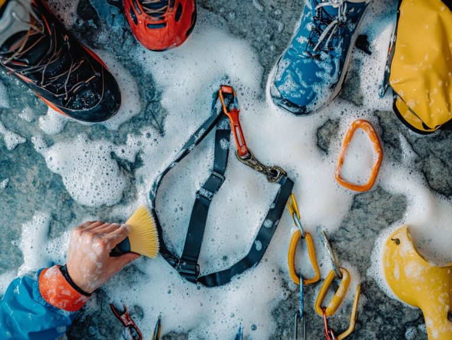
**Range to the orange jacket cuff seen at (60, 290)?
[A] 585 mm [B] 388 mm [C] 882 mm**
[C] 882 mm

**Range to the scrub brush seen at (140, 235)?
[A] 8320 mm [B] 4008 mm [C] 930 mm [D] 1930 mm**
[C] 930 mm

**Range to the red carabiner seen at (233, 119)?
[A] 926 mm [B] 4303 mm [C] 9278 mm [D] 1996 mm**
[A] 926 mm

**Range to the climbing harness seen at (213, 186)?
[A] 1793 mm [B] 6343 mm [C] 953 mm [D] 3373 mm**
[C] 953 mm

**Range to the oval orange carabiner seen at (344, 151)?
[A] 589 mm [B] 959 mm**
[B] 959 mm

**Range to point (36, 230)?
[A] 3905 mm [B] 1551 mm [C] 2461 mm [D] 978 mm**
[D] 978 mm

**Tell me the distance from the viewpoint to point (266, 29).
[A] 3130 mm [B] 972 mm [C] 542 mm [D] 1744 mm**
[B] 972 mm

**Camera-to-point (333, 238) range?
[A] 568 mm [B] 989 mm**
[B] 989 mm

